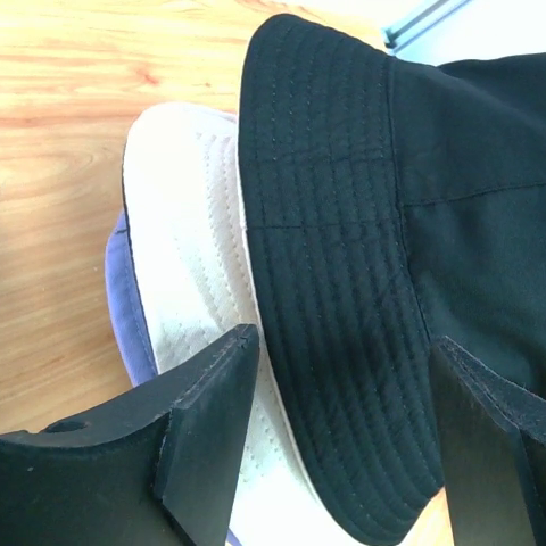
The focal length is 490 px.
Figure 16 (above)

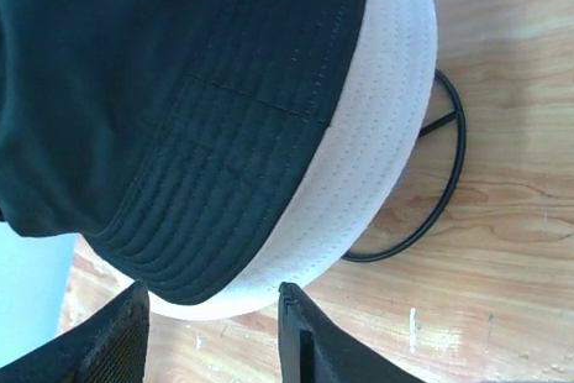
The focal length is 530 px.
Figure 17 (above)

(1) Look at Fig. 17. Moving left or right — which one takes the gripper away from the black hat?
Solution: Right
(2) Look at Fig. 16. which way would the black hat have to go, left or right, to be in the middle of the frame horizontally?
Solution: Left
